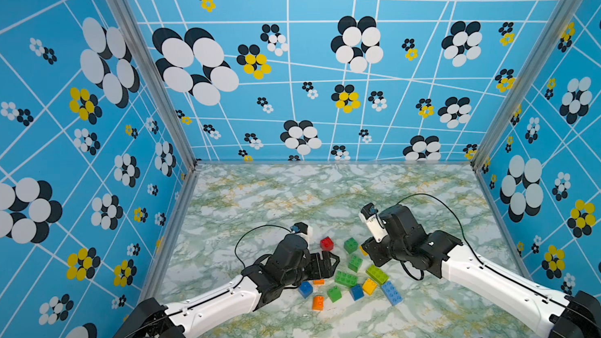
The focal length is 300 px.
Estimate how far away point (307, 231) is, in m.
0.789
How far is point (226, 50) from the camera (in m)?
0.924
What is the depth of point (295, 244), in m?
0.659
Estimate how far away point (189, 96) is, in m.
1.036
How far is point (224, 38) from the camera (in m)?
0.897
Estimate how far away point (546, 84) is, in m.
0.898
